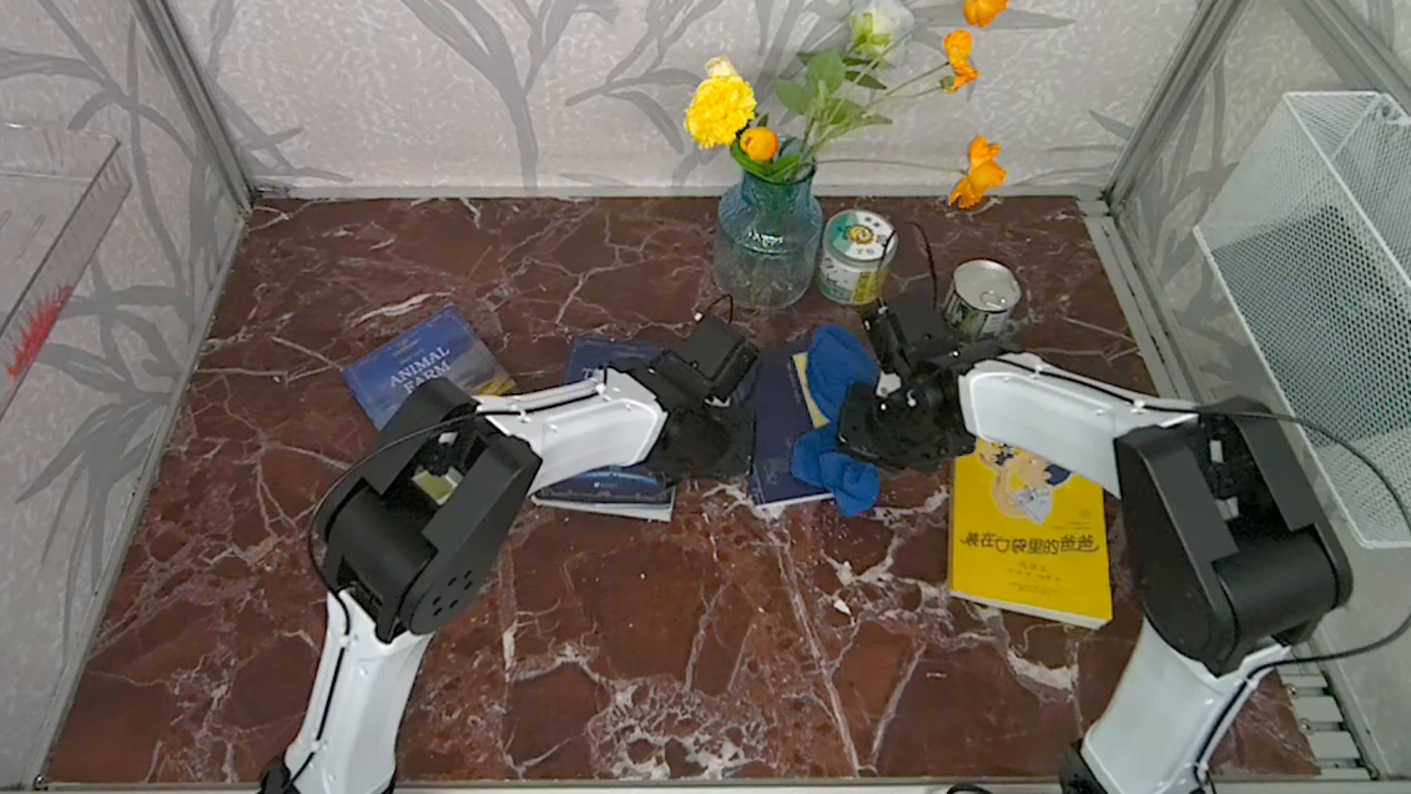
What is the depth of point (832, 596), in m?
0.89
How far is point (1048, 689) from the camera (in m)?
0.83
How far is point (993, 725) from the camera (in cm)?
81.9
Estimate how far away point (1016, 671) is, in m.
0.85
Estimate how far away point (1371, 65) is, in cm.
82.0
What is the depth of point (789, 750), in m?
0.81
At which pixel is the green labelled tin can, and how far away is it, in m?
(860, 241), 1.068 m
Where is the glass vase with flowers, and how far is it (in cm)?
(770, 231), 104.2 cm
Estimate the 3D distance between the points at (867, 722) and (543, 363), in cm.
50.0
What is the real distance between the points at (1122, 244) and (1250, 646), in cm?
83.7
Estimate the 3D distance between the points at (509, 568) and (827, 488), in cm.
32.9
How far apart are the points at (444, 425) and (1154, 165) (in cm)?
104.8
